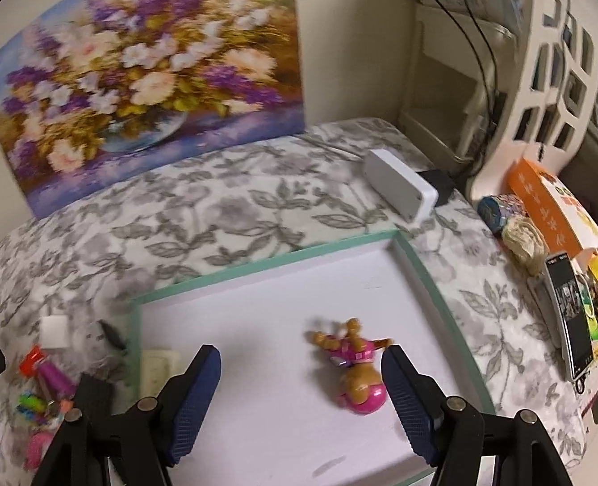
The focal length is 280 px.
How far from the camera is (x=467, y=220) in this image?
0.337m

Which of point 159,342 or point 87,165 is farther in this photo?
point 87,165

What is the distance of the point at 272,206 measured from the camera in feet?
1.142

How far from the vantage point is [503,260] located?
0.295m

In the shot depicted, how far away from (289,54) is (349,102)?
0.191 m

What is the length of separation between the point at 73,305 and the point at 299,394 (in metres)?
0.304

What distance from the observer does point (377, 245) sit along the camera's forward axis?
0.293 meters

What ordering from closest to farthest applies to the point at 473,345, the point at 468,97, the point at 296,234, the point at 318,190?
the point at 473,345 → the point at 296,234 → the point at 318,190 → the point at 468,97

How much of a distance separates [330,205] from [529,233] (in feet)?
0.960

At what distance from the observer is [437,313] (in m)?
0.235

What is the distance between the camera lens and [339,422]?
0.188 metres

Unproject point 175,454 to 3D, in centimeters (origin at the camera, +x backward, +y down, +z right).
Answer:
(-5.3, 5.7, -3.5)

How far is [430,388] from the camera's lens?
2.89 inches

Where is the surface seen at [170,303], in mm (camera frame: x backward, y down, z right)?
(-256, 60, -133)

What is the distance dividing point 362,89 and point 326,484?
633mm

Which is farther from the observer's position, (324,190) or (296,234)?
(324,190)

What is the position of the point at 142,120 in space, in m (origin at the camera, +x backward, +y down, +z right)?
(-0.367, -0.210, -0.254)

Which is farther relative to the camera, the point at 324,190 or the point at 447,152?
the point at 447,152

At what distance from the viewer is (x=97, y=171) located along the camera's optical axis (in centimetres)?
38.6

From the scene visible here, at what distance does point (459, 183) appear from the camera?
0.387 metres

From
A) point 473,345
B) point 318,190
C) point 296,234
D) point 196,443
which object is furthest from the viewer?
point 318,190

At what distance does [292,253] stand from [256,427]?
16.3 cm

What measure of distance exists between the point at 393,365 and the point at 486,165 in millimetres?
364
